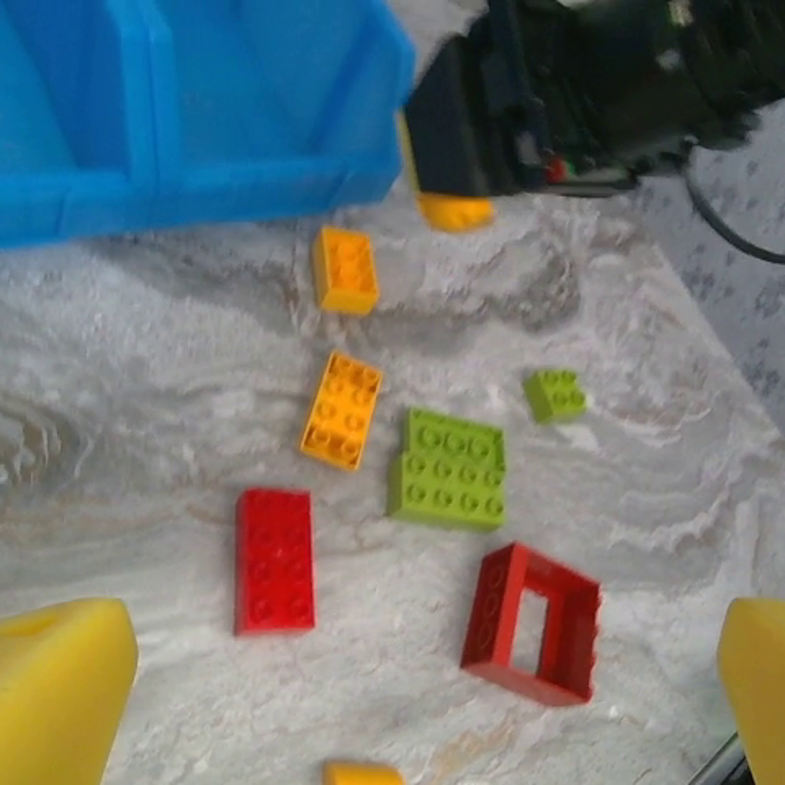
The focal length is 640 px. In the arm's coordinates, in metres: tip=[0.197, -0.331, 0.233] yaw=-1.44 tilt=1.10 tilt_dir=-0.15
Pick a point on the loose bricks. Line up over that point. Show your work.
Loose bricks: at (448, 465)
Where the gripper would land: (170, 743)
Error right in the image ~ 0.114 m
Error up in the image ~ 0.138 m
Image right, in the arm's axes = (cos(yaw), sin(yaw)) = (cos(-1.44), sin(-1.44)) = (0.130, -0.991)
Image up, in the arm's axes = (-sin(yaw), cos(yaw)) = (0.991, 0.130)
Move = error right * image right + error up * image up = 0.114 * (0.130, -0.991) + 0.138 * (0.991, 0.130) = (0.152, -0.095) m
New position = tip + move = (0.197, -0.331) + (0.152, -0.095) = (0.349, -0.426) m
Length of the move = sqrt(0.152**2 + (-0.095)**2) = 0.179 m
Already lined up (within 0.02 m)? 0.179 >= 0.02, so no
